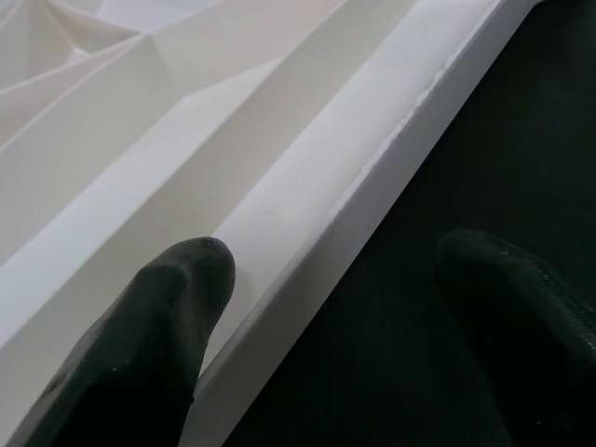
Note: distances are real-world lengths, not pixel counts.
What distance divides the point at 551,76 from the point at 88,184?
203mm

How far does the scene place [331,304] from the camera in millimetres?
123

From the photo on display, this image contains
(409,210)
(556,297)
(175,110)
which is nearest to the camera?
(556,297)

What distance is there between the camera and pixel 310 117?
0.526ft

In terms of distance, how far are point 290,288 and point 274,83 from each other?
0.300ft

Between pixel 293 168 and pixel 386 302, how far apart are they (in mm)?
63

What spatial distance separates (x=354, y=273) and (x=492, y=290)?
0.190ft

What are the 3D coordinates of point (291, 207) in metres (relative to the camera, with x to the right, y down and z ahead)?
(-0.004, -0.006, 0.138)

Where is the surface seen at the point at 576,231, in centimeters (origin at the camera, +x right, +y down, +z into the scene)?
(9.2, 0.3, 12.7)

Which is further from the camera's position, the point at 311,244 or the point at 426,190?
the point at 426,190

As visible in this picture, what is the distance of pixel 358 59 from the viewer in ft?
0.557

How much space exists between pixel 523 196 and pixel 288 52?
10.5 centimetres

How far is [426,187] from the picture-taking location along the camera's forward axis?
14.2 centimetres

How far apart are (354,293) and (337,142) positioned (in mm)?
61

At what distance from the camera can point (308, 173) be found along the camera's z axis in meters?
0.145

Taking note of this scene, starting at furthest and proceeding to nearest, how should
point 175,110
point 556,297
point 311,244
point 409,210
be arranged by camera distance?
point 175,110 → point 409,210 → point 311,244 → point 556,297

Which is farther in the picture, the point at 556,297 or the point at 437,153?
the point at 437,153

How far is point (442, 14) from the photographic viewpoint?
0.536 ft

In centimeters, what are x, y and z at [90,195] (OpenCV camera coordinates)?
(-8.9, -1.2, 15.9)

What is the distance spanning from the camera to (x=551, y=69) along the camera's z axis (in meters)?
0.161

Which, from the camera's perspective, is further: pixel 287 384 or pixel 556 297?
pixel 287 384

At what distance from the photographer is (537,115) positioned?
0.497 feet

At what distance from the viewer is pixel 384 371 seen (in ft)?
0.353
